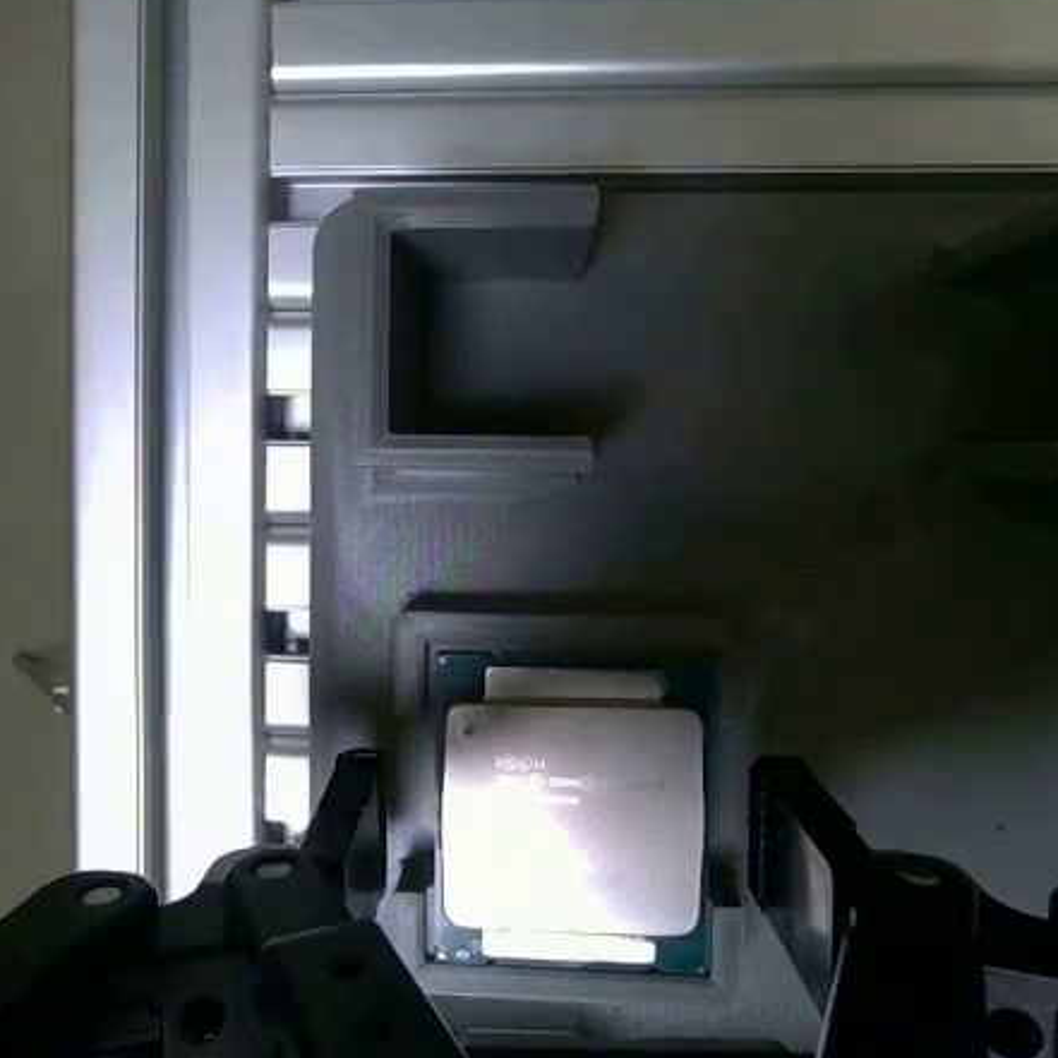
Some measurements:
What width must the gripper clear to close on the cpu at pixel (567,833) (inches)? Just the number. 1.7
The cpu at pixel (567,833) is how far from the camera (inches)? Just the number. 5.8
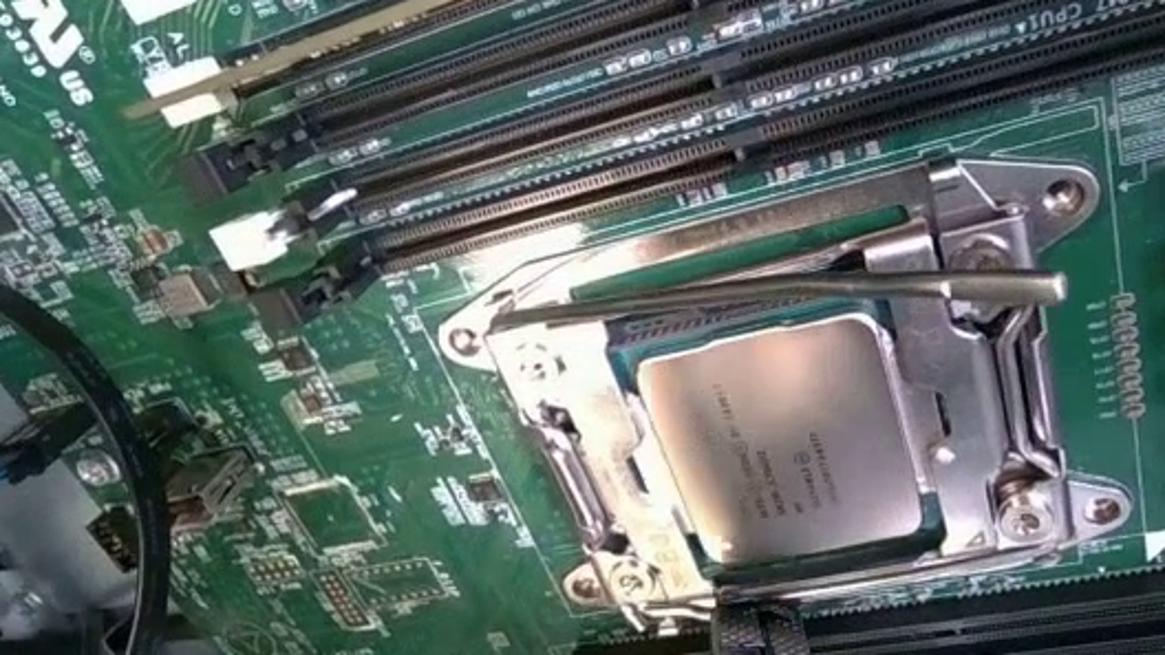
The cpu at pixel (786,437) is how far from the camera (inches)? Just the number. 5.4
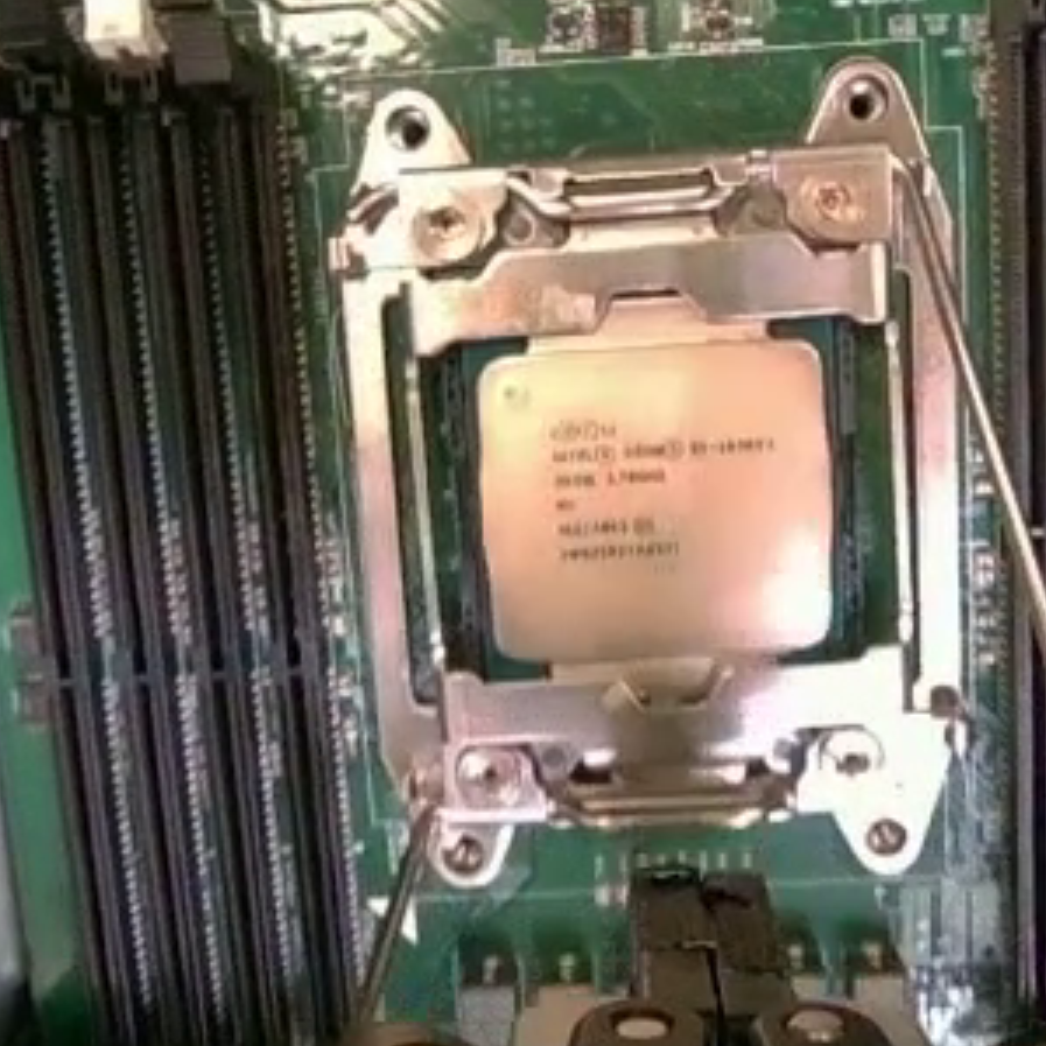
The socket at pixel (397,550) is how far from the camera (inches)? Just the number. 6.9
